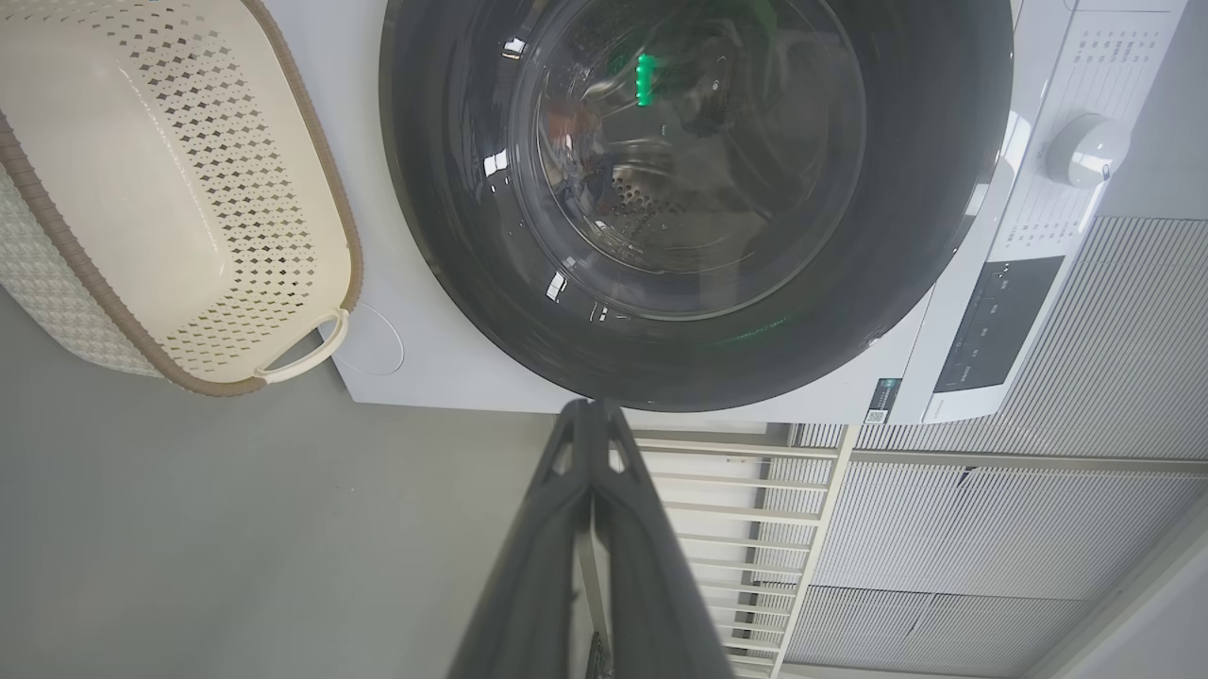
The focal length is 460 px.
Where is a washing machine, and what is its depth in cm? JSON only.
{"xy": [723, 208], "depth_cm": 41.4}
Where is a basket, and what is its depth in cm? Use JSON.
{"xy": [182, 251], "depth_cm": 40.2}
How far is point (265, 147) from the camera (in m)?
0.397
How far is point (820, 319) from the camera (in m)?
0.401
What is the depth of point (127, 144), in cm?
35.6
